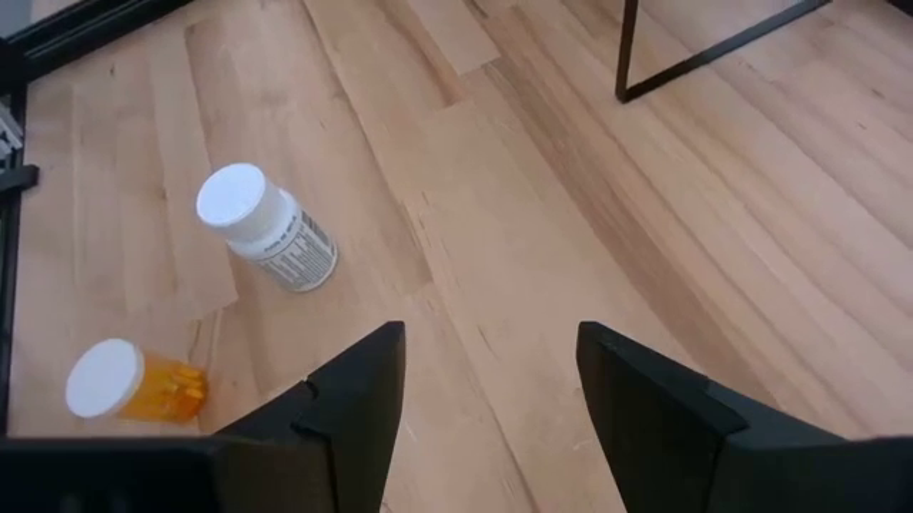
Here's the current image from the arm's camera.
Someone named the side of the white cap at column 106, row 375 that the white bottle at column 248, row 208 is on and got it right. Which side did they name, left or right?
right

Spin the picture a full turn in its own plane. Which side of the white bottle at column 248, row 208 is the white cap at column 106, row 375 on then, right or left?
left

